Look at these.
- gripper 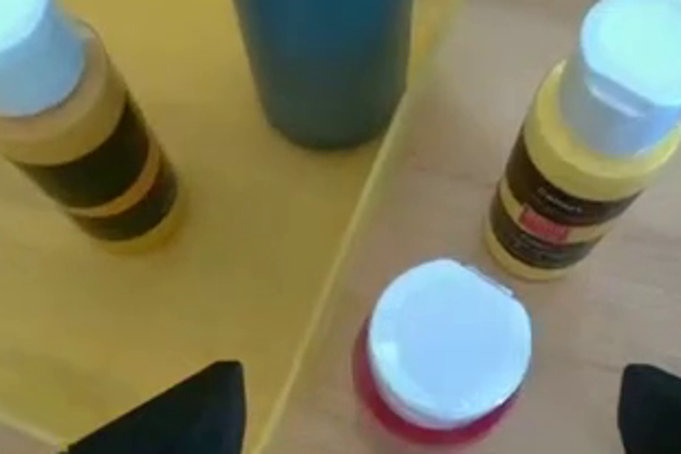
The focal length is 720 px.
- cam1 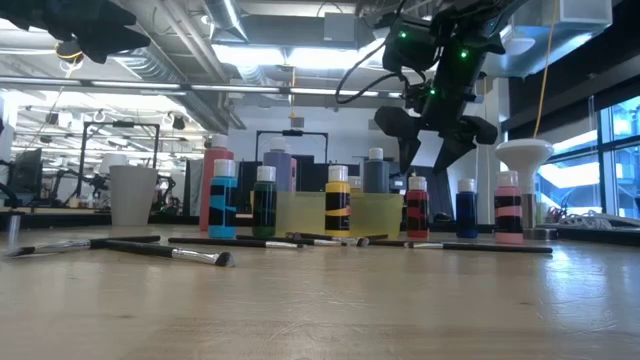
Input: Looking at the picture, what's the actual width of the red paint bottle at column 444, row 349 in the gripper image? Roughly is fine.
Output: ~0.03 meters.
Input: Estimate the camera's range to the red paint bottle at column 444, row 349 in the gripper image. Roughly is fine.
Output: ~0.12 meters.
